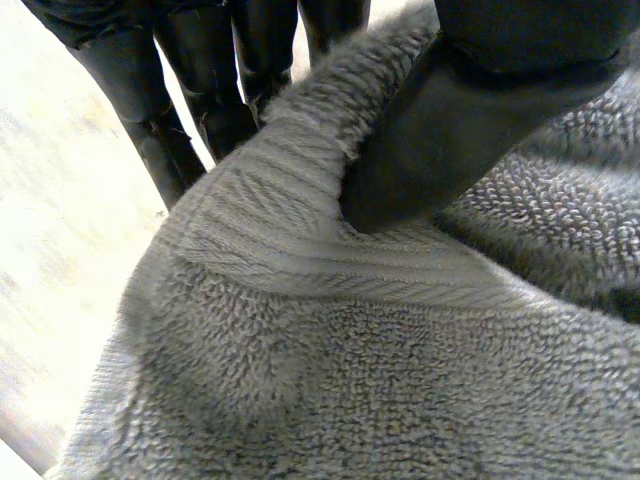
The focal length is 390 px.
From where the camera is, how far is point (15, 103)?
1.519 feet

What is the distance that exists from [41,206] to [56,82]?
0.153m

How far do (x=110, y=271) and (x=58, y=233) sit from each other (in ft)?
0.252

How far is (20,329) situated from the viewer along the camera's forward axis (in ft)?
1.593

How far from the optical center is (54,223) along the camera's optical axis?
0.489 m

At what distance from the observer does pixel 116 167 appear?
0.509 meters

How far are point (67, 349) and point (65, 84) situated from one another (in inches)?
13.23

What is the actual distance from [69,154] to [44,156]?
0.027 meters

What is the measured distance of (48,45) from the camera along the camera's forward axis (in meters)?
0.470

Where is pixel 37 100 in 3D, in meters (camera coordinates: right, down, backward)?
(-0.343, -0.173, -0.471)

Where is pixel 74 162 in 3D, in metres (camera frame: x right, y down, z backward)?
(-0.311, -0.102, -0.491)

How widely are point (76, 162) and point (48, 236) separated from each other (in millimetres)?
99

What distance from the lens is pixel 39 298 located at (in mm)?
490

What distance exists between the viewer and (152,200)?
53.0 cm

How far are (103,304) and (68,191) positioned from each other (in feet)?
0.499

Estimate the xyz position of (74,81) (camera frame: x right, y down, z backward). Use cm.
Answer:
(-30.6, -20.1, -48.3)

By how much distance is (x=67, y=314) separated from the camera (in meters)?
0.503

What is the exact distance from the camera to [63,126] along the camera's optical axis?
0.483 m
